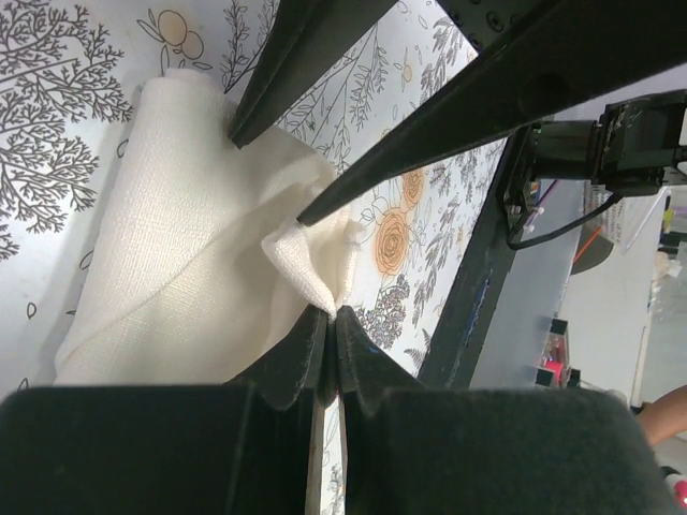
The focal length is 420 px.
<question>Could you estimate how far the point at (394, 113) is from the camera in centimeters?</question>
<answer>about 23.6 cm</answer>
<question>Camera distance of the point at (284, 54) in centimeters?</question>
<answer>about 10.4 cm</answer>
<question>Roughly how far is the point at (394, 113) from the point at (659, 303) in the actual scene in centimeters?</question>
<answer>about 271.1 cm</answer>
